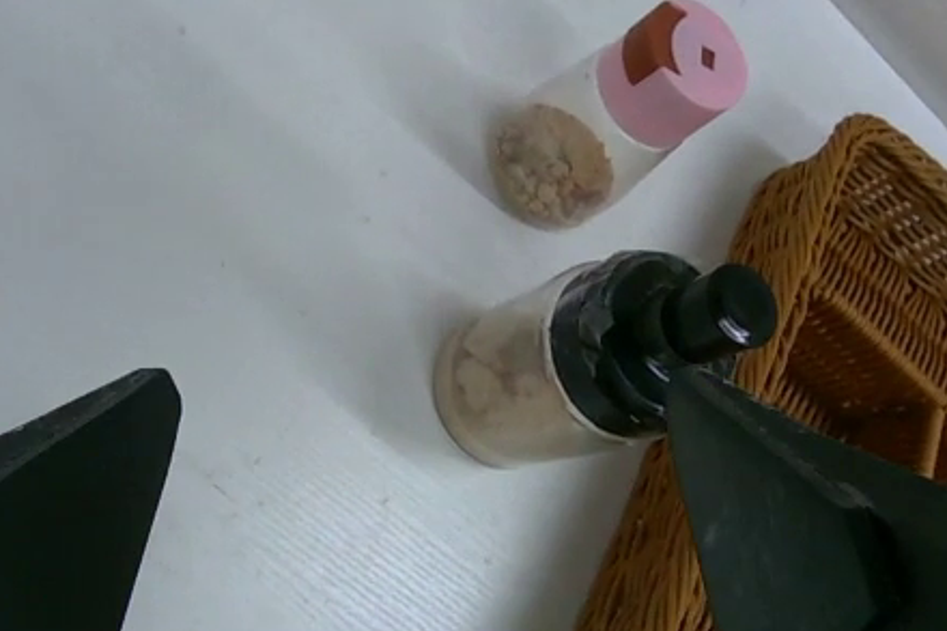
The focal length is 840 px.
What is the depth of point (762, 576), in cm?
10.5
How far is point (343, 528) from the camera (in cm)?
30.7
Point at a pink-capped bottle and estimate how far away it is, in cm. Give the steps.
Position in the image: (597, 128)
Edges: (502, 197), (732, 33)
Size in pixels = √((732 - 502)² + (197 - 33)²) = 282 px
True size ≈ 11.6 cm
Depth = focal length · true size / size in pixels = 840 · 11.6 / 282 = 34.6 cm
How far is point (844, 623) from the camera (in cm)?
8.3
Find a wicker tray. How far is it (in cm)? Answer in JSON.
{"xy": [930, 347], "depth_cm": 47.5}
